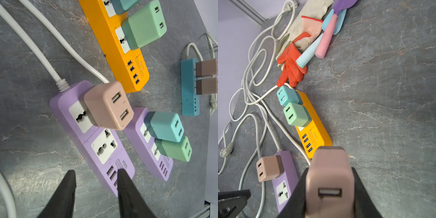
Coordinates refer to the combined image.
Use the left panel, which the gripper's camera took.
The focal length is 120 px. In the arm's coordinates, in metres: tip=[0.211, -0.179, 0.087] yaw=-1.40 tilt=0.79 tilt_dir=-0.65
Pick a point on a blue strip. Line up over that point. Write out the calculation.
Blue strip: pixel (190, 87)
Spot straight below the gripper: (56, 152)
Gap right in the image: about 0.383 m
Gap up in the image: about 0.117 m
Image right, in the arm's axes = (cos(yaw), sin(yaw)) = (cos(-1.40), sin(-1.40)) = (0.170, -0.985)
Image up, in the arm's axes = (-sin(yaw), cos(yaw)) = (0.985, 0.170)
Move = gap right * image right + gap up * image up = 0.383 * (0.170, -0.985) + 0.117 * (0.985, 0.170) = (0.180, -0.357) m
Goal = tip + move = (0.211, -0.179) + (0.180, -0.357) = (0.391, -0.536) m
Length of the move = sqrt(0.180^2 + (-0.357)^2) = 0.400 m
Lined up already (within 0.02 m)? 0.400 >= 0.02, so no
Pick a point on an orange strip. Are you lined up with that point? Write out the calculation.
Orange strip: pixel (108, 47)
Spot straight below the gripper: (56, 152)
Gap right in the image: about 0.071 m
Gap up in the image: about 0.139 m
Image right, in the arm's axes = (cos(yaw), sin(yaw)) = (cos(-1.40), sin(-1.40)) = (0.170, -0.985)
Image up, in the arm's axes = (-sin(yaw), cos(yaw)) = (0.985, 0.170)
Move = gap right * image right + gap up * image up = 0.071 * (0.170, -0.985) + 0.139 * (0.985, 0.170) = (0.149, -0.046) m
Goal = tip + move = (0.211, -0.179) + (0.149, -0.046) = (0.360, -0.225) m
Length of the move = sqrt(0.149^2 + (-0.046)^2) = 0.156 m
Lined up (within 0.02 m)? 0.156 >= 0.02, so no
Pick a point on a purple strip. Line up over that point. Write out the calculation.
Purple strip: pixel (87, 136)
Spot straight below the gripper: (56, 152)
Gap right in the image: about 0.025 m
Gap up in the image: about 0.020 m
Image right, in the arm's axes = (cos(yaw), sin(yaw)) = (cos(-1.40), sin(-1.40)) = (0.170, -0.985)
Image up, in the arm's axes = (-sin(yaw), cos(yaw)) = (0.985, 0.170)
Move = gap right * image right + gap up * image up = 0.025 * (0.170, -0.985) + 0.020 * (0.985, 0.170) = (0.024, -0.021) m
Goal = tip + move = (0.211, -0.179) + (0.024, -0.021) = (0.235, -0.200) m
Length of the move = sqrt(0.024^2 + (-0.021)^2) = 0.032 m
Lined up already (within 0.02 m)? 0.032 >= 0.02, so no
